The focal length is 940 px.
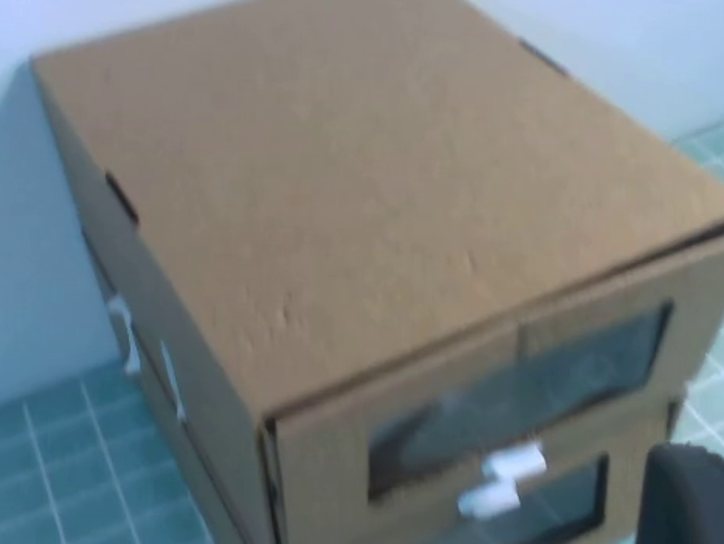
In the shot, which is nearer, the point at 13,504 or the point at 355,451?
the point at 355,451

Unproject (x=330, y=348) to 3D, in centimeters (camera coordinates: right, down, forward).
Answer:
(-1.4, 3.5, 42.7)

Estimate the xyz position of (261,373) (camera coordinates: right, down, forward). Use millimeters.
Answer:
(-44, 45, 418)

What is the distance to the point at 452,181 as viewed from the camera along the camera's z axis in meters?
0.515

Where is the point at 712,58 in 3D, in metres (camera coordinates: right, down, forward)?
(0.344, -0.209, 0.944)

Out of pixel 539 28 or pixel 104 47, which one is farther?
pixel 539 28

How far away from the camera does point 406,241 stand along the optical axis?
0.480 m

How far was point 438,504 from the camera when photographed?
51.8cm

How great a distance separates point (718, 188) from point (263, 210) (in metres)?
0.239

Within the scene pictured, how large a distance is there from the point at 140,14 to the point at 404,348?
0.340 meters

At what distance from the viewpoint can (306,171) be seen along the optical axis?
0.526 m

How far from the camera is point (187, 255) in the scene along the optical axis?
47.9 centimetres

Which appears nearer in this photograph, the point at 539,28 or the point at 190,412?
the point at 190,412

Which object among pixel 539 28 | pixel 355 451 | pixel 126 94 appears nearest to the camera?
pixel 355 451

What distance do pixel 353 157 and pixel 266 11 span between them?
0.606 ft

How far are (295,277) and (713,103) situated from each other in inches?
26.78

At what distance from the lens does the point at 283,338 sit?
1.421 ft

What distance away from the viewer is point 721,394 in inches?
30.11

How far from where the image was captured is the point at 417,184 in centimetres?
51.4

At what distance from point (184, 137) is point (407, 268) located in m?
0.173

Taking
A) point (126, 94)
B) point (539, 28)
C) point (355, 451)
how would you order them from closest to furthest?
point (355, 451), point (126, 94), point (539, 28)

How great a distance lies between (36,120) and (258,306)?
11.34 inches

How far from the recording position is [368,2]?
66.8cm
